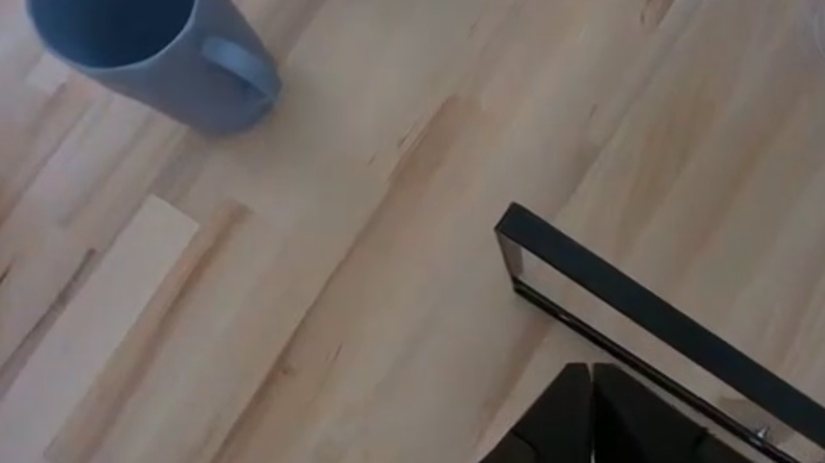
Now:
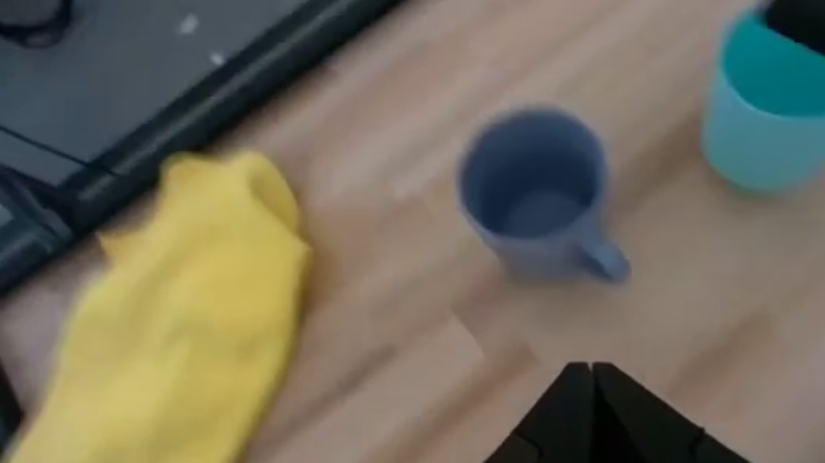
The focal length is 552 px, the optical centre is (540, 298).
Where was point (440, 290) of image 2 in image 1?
[128, 173]
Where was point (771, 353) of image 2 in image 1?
[475, 133]
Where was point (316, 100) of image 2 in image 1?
out of view
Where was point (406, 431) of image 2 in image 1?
[139, 325]
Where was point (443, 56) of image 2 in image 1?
out of view
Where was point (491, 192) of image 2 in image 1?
[113, 37]
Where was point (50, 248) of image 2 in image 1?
out of view
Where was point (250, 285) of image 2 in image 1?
out of view
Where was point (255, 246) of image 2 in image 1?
out of view
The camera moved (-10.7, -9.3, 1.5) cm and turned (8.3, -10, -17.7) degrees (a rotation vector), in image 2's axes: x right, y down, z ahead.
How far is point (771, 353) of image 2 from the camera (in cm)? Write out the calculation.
Same point in image 1: (475, 133)
Lens distortion: small
Corrected for the turn = (475, 133) rotated by (-8.3, 10, 17.7) degrees = (610, 219)
Parallax in x = 610 - 771 = -161 px
Pixels from centre = 610 - 540 = 70 px
Depth = (focal length * move right - pixels from centre * move ahead) / parallax = (552 * (-10.7) - 70 * 1.5) / (-161) = (-5906.4 - 105) / (-161) = -6011.4 / (-161) = 37.3 cm
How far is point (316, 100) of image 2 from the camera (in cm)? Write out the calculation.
Same point in image 1: out of view, so can't triangulate
Depth: about 46.6 cm
